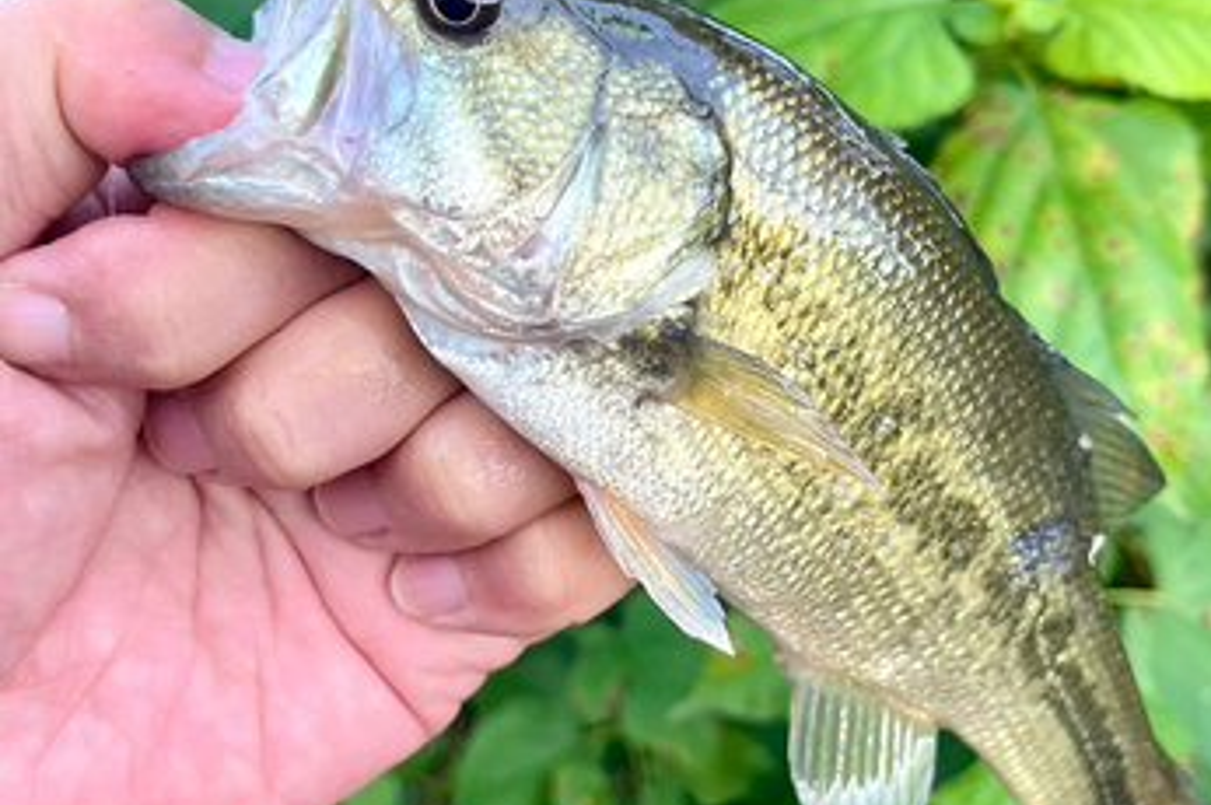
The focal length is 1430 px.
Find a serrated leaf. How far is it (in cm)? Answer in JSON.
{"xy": [1093, 236], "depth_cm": 26.9}
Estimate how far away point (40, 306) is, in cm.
19.4
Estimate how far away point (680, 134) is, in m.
0.21
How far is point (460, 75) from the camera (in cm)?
19.8
